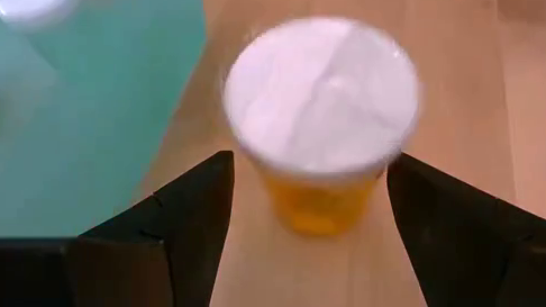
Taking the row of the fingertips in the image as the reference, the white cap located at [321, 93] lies above it.
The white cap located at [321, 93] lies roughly 3 cm from the fingertips.
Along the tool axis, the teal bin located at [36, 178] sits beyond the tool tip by 3 cm.
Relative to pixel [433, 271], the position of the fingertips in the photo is higher.
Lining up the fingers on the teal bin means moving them 11 cm to the left and 2 cm down.
